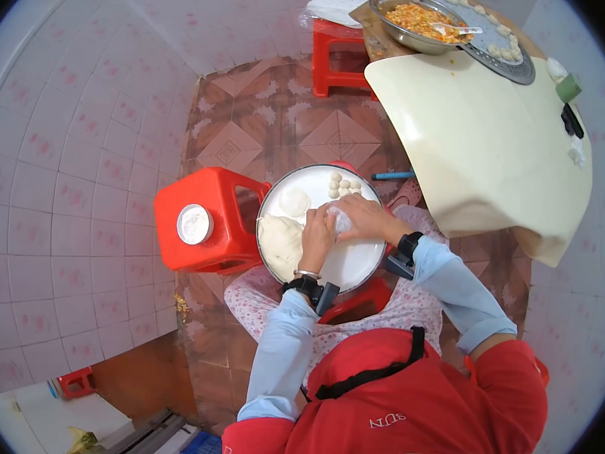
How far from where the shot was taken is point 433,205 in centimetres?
37.0

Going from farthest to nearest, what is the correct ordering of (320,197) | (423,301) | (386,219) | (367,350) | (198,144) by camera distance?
(198,144) > (320,197) > (423,301) > (386,219) > (367,350)

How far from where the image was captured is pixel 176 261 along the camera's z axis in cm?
66.3

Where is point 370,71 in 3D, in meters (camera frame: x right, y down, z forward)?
(0.138, -0.304, 0.370)

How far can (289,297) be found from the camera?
15.92 inches

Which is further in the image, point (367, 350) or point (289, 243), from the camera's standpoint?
point (289, 243)

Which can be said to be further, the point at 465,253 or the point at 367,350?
the point at 465,253

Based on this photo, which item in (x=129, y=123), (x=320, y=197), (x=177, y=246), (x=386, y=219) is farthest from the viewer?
(x=129, y=123)

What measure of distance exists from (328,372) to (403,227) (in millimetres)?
326

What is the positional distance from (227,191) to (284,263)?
0.307 m

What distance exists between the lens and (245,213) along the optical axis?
40.33 inches

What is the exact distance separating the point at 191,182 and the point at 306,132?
0.690 metres

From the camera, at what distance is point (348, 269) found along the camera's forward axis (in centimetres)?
56.9

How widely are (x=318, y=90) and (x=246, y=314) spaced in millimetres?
1129

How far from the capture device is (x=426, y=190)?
36.5 cm

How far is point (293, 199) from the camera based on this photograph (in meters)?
0.604

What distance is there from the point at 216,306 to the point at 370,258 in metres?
0.932

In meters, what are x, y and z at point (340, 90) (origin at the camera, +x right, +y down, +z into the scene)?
(0.215, -0.750, 1.121)

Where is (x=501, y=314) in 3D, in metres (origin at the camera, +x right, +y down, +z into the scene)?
(0.291, 0.126, 0.227)

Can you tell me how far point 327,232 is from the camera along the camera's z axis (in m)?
0.476

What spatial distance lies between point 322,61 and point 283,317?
113.2 cm

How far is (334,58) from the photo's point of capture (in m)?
1.167

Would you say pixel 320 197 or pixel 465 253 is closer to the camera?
pixel 320 197
